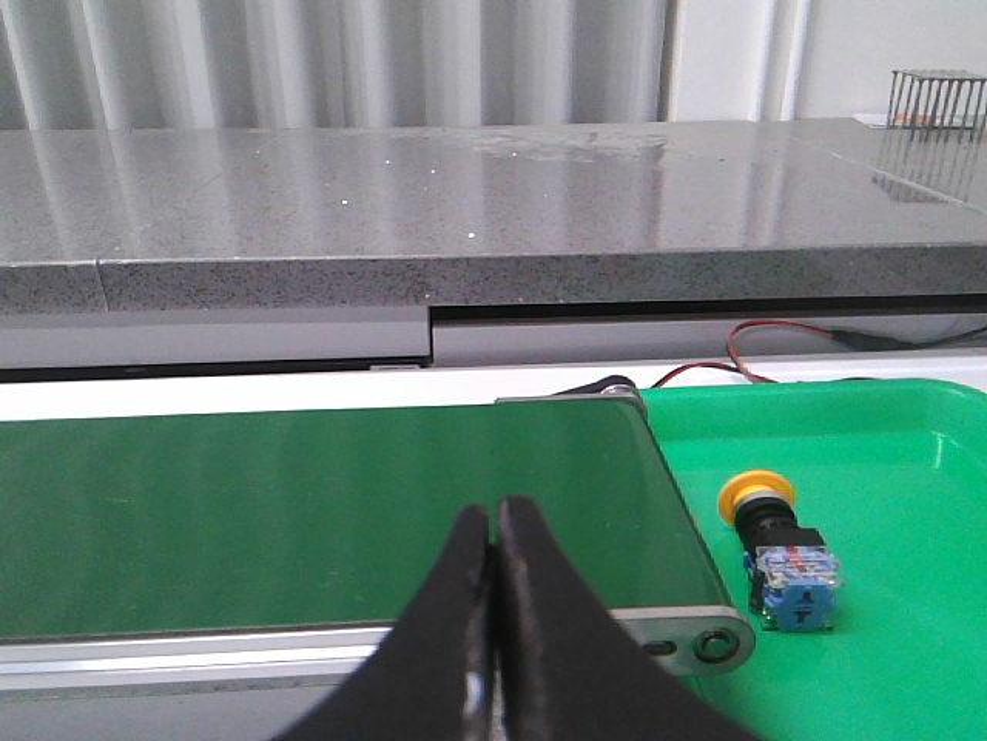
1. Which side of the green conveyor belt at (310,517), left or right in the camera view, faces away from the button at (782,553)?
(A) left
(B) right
A
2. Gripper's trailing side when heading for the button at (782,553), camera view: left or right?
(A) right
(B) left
B
